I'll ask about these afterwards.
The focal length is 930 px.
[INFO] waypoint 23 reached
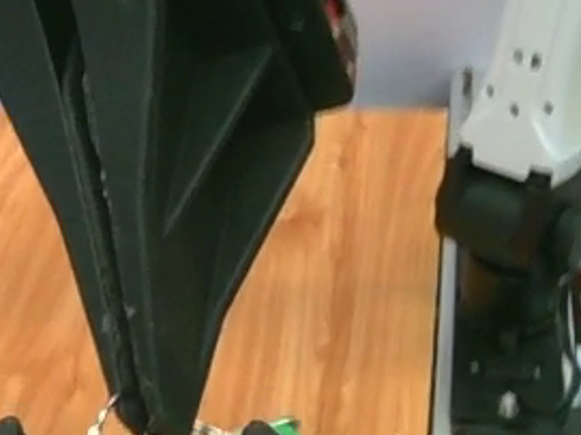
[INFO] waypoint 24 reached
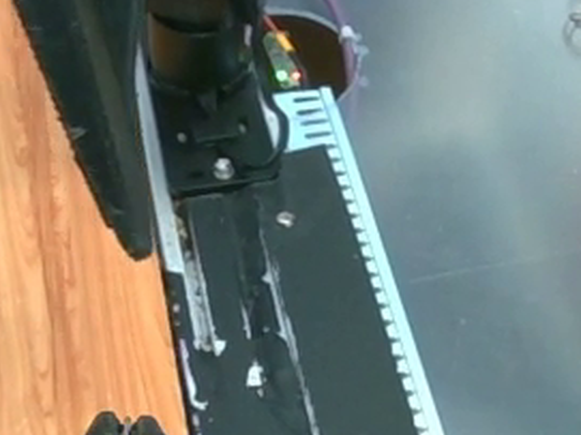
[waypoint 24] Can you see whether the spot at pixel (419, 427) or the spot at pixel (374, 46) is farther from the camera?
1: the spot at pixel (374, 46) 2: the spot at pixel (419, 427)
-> 1
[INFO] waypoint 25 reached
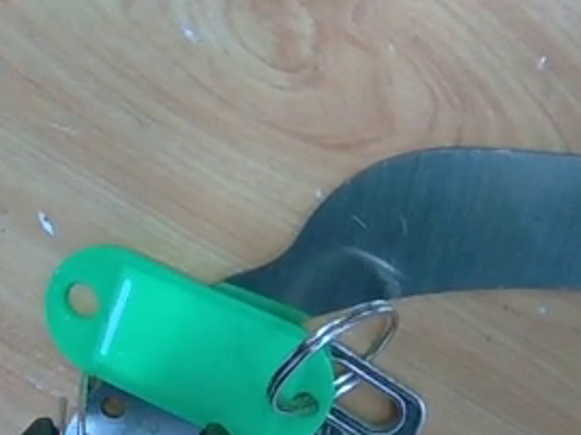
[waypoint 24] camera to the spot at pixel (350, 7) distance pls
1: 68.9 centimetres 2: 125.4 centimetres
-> 1
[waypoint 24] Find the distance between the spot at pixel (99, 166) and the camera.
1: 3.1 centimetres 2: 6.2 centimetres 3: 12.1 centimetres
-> 3
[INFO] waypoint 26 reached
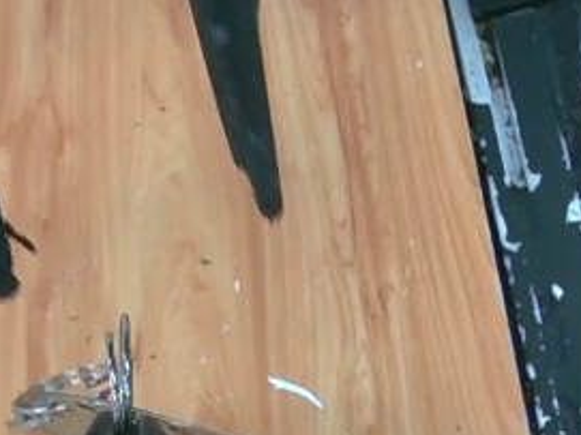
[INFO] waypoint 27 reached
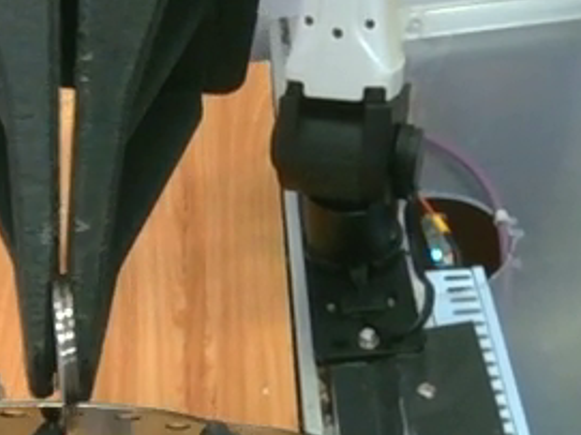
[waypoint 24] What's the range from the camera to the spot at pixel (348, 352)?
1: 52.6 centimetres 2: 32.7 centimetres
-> 1
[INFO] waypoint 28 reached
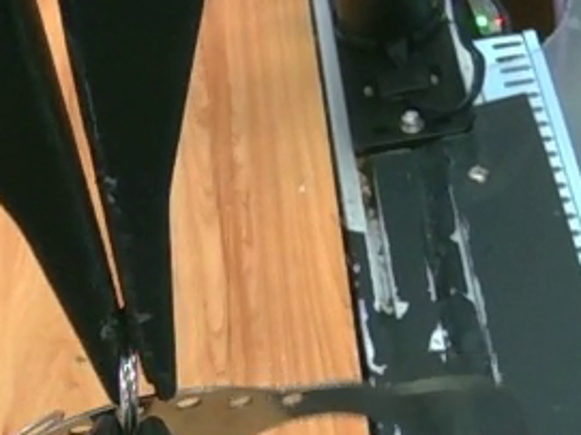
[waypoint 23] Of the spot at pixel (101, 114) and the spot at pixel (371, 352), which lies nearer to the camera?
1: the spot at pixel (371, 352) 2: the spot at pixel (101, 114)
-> 2
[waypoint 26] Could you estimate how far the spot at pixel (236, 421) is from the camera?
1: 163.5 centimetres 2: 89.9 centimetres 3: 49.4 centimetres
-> 3
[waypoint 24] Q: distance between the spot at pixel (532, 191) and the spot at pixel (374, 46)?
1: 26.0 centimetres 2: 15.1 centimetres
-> 2
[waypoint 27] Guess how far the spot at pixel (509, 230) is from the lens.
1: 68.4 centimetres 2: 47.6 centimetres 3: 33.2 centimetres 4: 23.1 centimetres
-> 1
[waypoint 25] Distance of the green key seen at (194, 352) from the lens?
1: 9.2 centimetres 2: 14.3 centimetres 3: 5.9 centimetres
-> 2
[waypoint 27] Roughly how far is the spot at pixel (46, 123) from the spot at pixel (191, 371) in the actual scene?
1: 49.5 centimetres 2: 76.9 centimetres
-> 1
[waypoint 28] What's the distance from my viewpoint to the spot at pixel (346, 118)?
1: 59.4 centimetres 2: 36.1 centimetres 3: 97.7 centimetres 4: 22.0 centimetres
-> 1
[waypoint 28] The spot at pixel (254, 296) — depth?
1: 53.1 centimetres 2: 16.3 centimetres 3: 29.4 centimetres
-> 1
